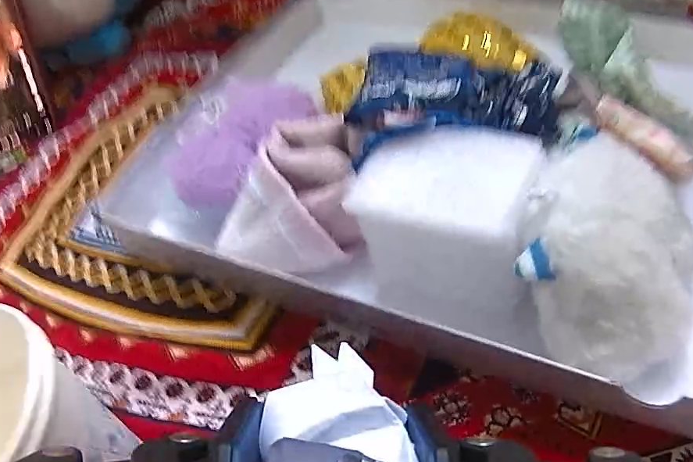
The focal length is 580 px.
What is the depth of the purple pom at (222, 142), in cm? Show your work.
Real size ~ 7.7 cm
Endpoints: (175, 192), (281, 82)
Apparent size = sqrt((281 - 175)**2 + (192 - 82)**2) = 153 px
Distance = focal length * real size / apparent size = 580 * 7.7 / 153 = 29.2 cm
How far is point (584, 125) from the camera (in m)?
0.19
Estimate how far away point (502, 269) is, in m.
0.19
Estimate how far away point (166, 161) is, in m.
0.31
